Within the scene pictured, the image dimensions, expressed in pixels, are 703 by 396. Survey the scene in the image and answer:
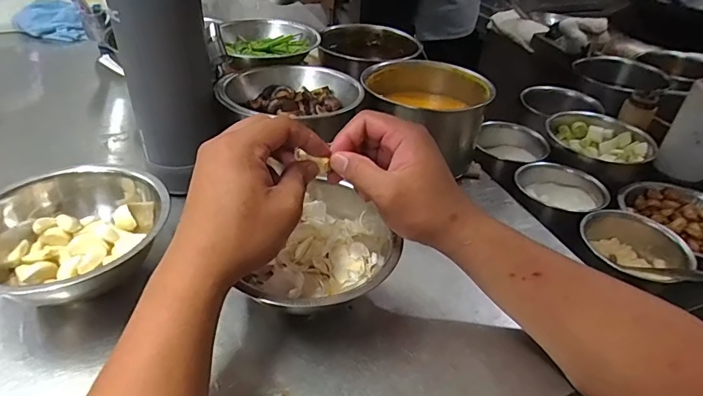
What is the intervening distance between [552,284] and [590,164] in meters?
0.357

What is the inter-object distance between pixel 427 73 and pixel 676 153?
398mm

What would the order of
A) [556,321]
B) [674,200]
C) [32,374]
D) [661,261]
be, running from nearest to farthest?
[556,321]
[32,374]
[661,261]
[674,200]

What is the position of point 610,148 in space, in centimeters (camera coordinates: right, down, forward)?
(40.7, -7.8, 70.9)

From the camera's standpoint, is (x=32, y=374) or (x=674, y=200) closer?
(x=32, y=374)

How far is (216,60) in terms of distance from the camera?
1.848 feet

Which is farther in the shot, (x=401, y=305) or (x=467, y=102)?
(x=467, y=102)

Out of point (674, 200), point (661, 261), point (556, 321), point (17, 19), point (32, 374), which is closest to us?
point (556, 321)

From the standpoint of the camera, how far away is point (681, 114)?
650mm

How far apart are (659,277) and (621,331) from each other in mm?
208

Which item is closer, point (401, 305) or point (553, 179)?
point (401, 305)

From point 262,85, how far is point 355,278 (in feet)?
1.017

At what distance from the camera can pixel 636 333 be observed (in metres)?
0.331

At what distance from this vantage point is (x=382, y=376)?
375 millimetres

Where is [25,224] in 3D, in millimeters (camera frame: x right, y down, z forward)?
(-315, 26, 436)

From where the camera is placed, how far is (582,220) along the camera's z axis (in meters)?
0.541

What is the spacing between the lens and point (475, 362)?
0.392 m

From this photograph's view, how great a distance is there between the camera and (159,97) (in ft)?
1.630

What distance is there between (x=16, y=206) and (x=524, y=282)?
432 mm

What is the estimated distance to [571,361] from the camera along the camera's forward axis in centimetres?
35.7

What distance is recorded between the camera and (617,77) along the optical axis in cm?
90.1

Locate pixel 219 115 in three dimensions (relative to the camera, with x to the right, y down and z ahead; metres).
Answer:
(-0.155, -0.097, 0.530)

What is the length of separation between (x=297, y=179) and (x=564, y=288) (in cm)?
22.6
